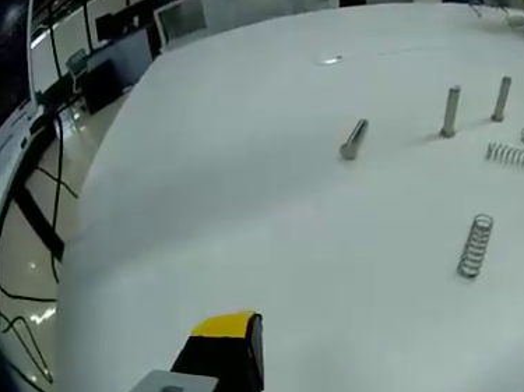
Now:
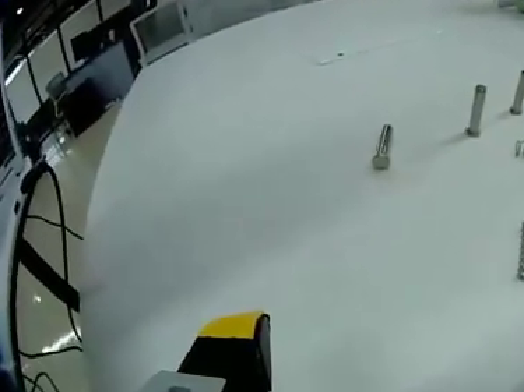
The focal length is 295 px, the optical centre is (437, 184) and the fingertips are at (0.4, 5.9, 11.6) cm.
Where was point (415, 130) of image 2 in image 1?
[392, 127]
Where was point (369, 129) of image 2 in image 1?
[347, 122]
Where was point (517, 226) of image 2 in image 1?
[468, 222]
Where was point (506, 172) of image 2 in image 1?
[473, 173]
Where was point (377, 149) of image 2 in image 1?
[347, 140]
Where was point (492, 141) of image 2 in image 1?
[465, 143]
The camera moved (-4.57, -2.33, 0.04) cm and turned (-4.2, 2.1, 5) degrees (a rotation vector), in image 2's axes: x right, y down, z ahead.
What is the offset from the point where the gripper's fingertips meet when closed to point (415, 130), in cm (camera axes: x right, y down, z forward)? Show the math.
Same point in image 1: (392, 127)
Lens distortion: small
With the camera's turn undone = (392, 127) rotated by (4.2, -2.1, -5) degrees = (374, 109)
Shift in x = 374 - 415 = -41 px
Pixels from centre = 374 - 437 = -63 px
Depth = (focal length · move right - pixels from centre · move ahead) / shift = (295 · (-4.57) - (-63) · 0.04) / (-41) = (-1348.15 - (-2.52)) / (-41) = -1345.63 / (-41) = 32.8 cm
Right of the camera ≈ -2.5 cm
Down from the camera ≈ -6.2 cm
From the fingertips = (right, down, depth) - fingertips = (-2.5, -6.2, 32.8) - (0.4, 5.9, 11.6) = (-2.9, -12.1, 21.2) cm
Between the fingers? no
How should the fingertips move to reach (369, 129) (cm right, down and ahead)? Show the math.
Same point in image 1: (347, 122)
Lens distortion: small
With the camera's turn undone = (347, 122) rotated by (4.2, -2.1, -5) degrees = (327, 107)
Shift in x = 327 - 369 = -42 px
Pixels from centre = 327 - 437 = -110 px
Depth = (focal length · move right - pixels from centre · move ahead) / shift = (295 · (-4.57) - (-110) · 0.04) / (-42) = (-1348.15 - (-4.4)) / (-42) = -1343.75 / (-42) = 32.0 cm
Right of the camera ≈ -7.6 cm
Down from the camera ≈ -6.3 cm
From the fingertips = (right, down, depth) - fingertips = (-7.6, -6.3, 32.0) - (0.4, 5.9, 11.6) = (-8.0, -12.2, 20.4) cm
Between the fingers? no
